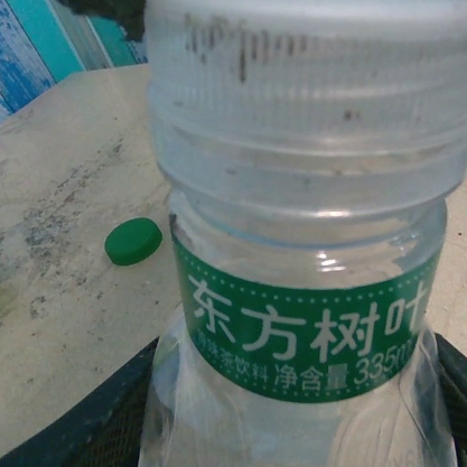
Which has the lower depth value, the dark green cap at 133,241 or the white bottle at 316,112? the white bottle
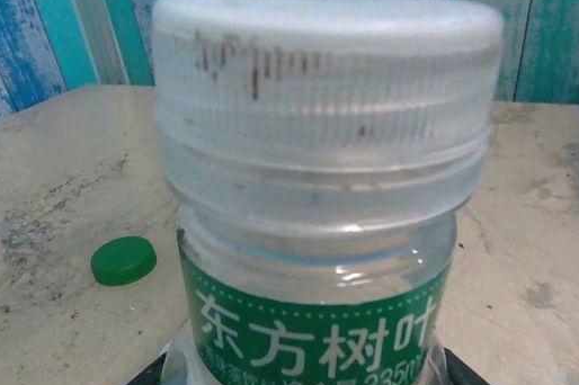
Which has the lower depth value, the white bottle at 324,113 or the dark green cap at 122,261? the white bottle
